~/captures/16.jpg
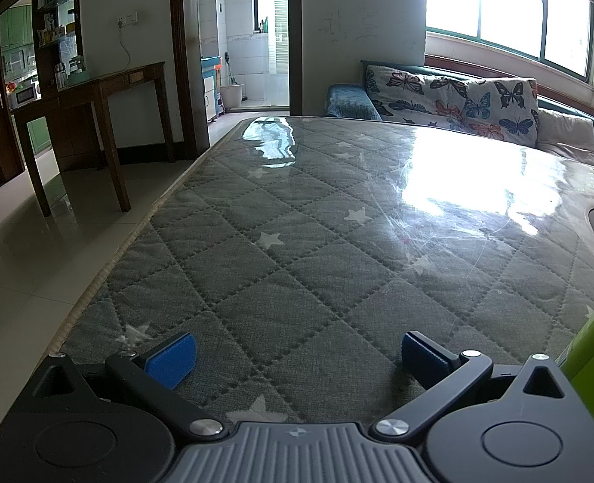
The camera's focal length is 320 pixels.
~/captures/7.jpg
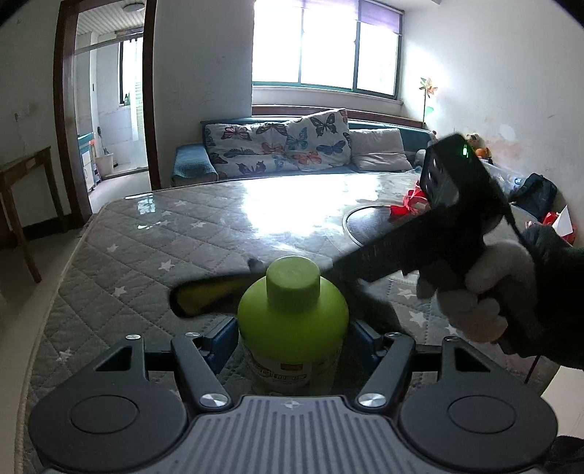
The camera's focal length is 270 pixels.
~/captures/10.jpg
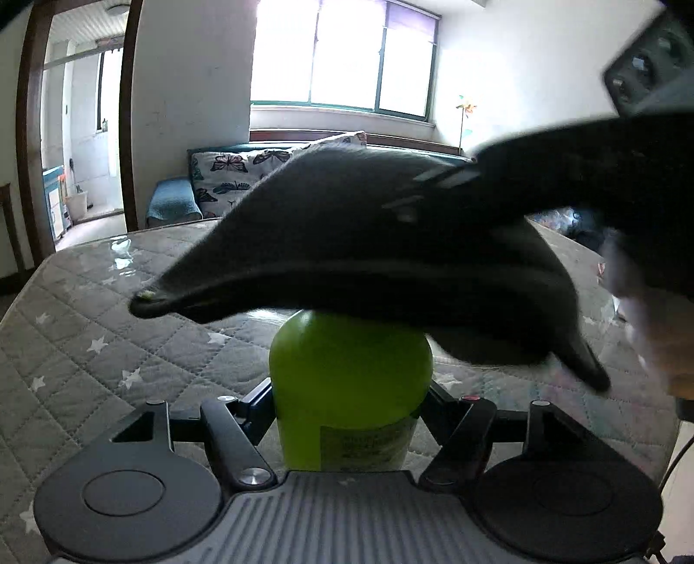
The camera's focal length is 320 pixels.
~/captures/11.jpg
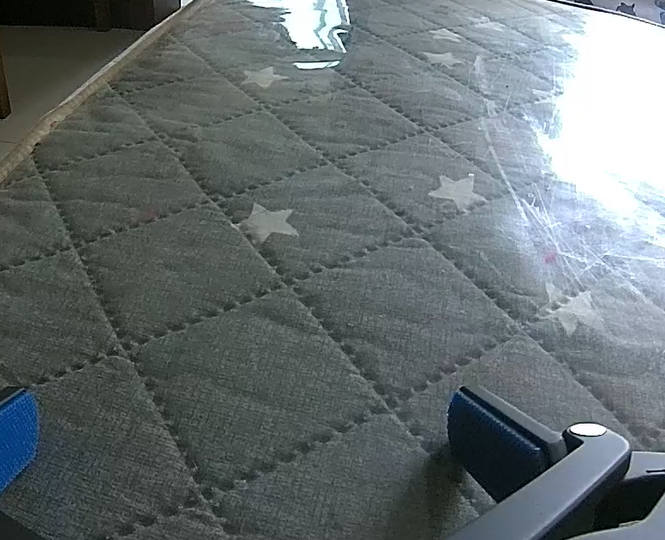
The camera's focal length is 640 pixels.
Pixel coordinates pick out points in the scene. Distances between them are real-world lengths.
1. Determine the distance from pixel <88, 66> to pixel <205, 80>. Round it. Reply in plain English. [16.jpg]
Between pixel <88, 66> and pixel <205, 80>, the distance is 1.2 m.
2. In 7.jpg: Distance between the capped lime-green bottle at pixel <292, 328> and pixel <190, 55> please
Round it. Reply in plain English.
Going straight from the capped lime-green bottle at pixel <292, 328> to pixel <190, 55> covers 2.1 m.
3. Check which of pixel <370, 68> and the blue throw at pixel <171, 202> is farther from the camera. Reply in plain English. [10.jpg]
Comparing the blue throw at pixel <171, 202> and pixel <370, 68>, the more distant object is pixel <370, 68>.
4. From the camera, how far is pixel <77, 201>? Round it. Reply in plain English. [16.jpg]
The range from the camera to pixel <77, 201> is 1.7 m.
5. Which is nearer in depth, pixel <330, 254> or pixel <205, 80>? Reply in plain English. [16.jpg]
Of the two, pixel <330, 254> and pixel <205, 80>, the one nearest the camera is pixel <330, 254>.
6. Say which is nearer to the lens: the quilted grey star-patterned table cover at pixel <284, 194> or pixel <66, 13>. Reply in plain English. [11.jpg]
Of the quilted grey star-patterned table cover at pixel <284, 194> and pixel <66, 13>, the shallower in depth is the quilted grey star-patterned table cover at pixel <284, 194>.
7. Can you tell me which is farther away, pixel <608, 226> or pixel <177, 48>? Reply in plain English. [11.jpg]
Of the two, pixel <608, 226> and pixel <177, 48>, the farther is pixel <177, 48>.
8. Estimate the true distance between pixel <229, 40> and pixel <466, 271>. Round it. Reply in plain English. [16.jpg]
Straight-line distance, pixel <229, 40> to pixel <466, 271>: 4.3 m.
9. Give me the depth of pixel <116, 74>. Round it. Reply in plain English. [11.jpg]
The depth at pixel <116, 74> is 0.3 m.
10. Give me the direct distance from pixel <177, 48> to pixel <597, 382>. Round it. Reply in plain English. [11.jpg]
The Euclidean distance from pixel <177, 48> to pixel <597, 382> measures 0.3 m.
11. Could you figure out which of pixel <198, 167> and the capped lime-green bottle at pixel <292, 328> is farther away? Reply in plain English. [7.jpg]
As for pixel <198, 167> and the capped lime-green bottle at pixel <292, 328>, the farther away is pixel <198, 167>.
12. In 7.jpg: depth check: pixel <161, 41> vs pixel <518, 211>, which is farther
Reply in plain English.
Checking pixel <161, 41> against pixel <518, 211>, the farther from the camera turns out to be pixel <161, 41>.
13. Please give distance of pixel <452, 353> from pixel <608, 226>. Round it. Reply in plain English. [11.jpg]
From pixel <452, 353> to pixel <608, 226> it is 0.1 m.
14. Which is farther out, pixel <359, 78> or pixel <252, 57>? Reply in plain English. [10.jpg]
Between pixel <252, 57> and pixel <359, 78>, the one that lies farther from the camera is pixel <359, 78>.
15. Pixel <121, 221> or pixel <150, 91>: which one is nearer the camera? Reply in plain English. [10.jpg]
Comparing how far pixel <121, 221> and pixel <150, 91> are from the camera, the nearer is pixel <150, 91>.
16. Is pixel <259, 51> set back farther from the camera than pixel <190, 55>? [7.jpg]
yes
